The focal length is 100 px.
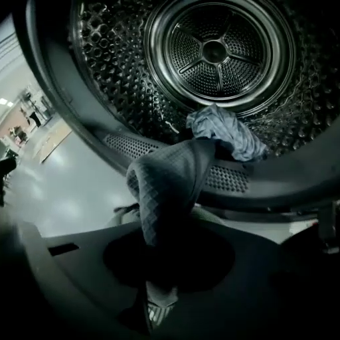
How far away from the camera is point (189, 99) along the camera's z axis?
432 mm

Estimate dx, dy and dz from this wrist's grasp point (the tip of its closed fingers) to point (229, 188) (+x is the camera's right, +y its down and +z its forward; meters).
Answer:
(0.098, -0.022, 0.032)

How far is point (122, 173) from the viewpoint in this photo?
260 millimetres

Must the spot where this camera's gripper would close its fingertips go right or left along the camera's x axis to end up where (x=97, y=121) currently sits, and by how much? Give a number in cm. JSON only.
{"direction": "left", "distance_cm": 16.1}

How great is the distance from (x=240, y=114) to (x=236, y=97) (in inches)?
3.11

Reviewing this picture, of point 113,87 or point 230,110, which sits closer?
point 113,87

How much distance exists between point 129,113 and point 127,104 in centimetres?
3.8

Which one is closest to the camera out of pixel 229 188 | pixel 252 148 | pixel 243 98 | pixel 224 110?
pixel 229 188

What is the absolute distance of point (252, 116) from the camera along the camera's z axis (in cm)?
32.8

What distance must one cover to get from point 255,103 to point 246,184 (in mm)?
409

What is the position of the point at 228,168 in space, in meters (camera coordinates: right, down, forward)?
(0.097, -0.001, 0.152)

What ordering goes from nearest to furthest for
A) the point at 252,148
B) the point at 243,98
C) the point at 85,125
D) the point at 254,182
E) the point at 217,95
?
the point at 254,182
the point at 85,125
the point at 252,148
the point at 243,98
the point at 217,95

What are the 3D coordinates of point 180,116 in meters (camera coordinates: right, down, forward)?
(0.058, -0.291, 0.498)

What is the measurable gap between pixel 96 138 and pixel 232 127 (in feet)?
1.108

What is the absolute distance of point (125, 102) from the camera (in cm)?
31.0

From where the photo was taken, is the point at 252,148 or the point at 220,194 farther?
the point at 252,148

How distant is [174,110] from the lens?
0.481 m

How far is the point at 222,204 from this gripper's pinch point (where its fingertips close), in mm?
105

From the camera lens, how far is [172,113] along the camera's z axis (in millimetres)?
479

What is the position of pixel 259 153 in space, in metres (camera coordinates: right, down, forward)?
(0.233, -0.044, 0.208)

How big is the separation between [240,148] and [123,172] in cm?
30.9

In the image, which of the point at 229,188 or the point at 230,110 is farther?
the point at 230,110

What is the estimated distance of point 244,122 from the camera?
0.363 metres

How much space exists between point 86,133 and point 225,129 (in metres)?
0.347

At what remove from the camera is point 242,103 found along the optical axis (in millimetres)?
324

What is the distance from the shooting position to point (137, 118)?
353mm
